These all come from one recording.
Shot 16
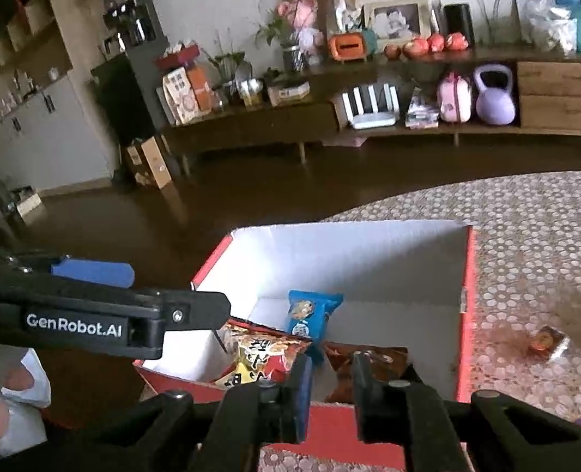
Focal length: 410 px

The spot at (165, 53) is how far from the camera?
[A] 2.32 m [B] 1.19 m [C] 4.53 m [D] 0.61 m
[A] 2.32 m
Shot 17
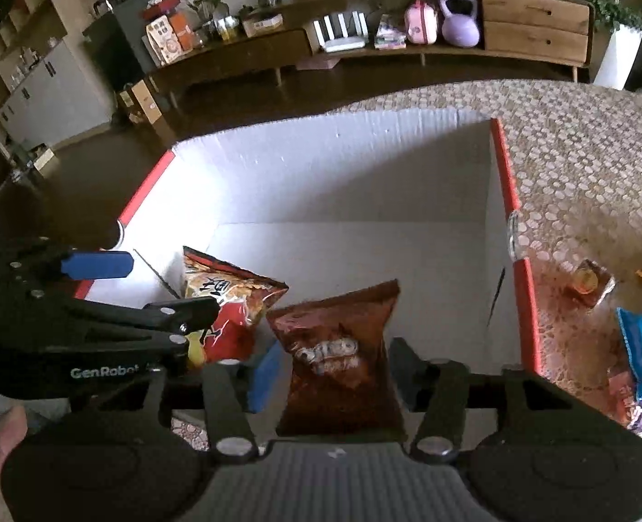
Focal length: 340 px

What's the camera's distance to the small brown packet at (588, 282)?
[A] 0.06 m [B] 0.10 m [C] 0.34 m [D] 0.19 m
[D] 0.19 m
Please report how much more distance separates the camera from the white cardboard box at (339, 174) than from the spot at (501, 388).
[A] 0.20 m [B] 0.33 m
[A] 0.20 m
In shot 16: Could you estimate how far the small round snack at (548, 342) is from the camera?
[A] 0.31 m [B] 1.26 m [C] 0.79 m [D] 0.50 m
[A] 0.31 m
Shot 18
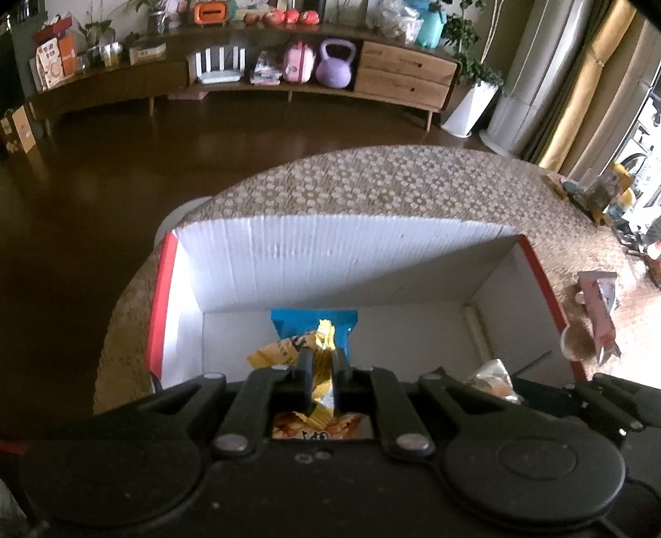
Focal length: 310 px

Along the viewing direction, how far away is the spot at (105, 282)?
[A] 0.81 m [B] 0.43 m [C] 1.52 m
[A] 0.81 m
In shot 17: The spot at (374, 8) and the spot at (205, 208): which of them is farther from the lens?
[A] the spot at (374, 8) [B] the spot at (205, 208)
[A] the spot at (374, 8)
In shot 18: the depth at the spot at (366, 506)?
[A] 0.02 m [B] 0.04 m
[B] 0.04 m
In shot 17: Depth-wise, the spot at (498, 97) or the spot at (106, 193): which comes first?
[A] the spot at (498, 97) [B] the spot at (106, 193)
[A] the spot at (498, 97)
